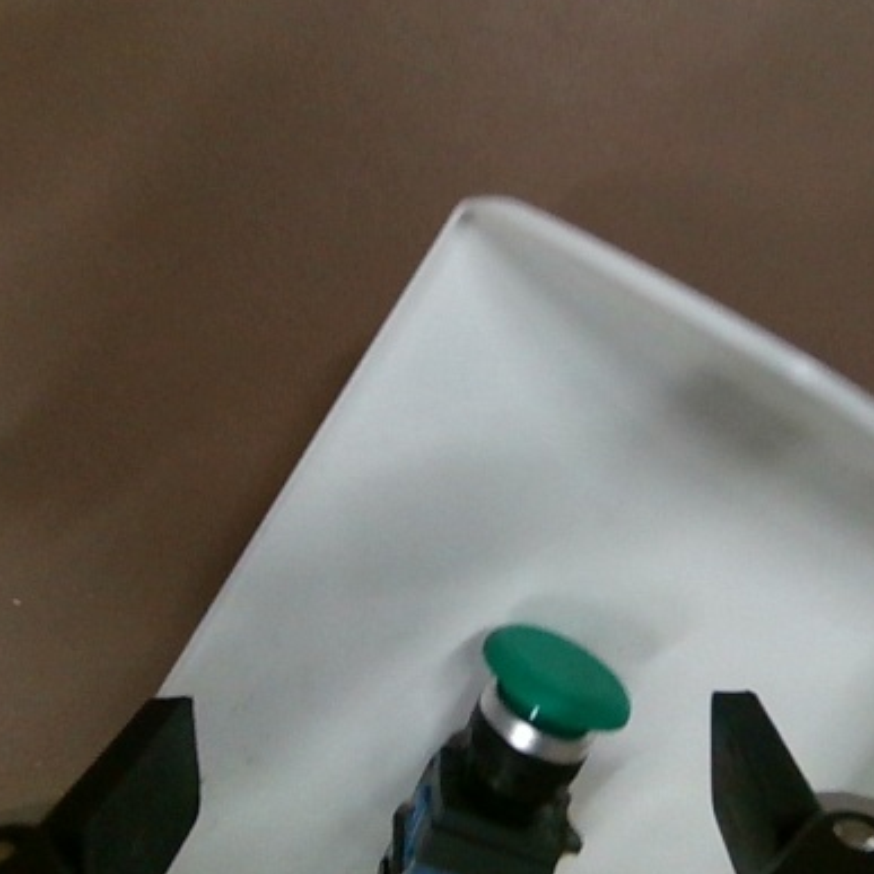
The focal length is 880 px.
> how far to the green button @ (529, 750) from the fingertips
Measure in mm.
106 millimeters.
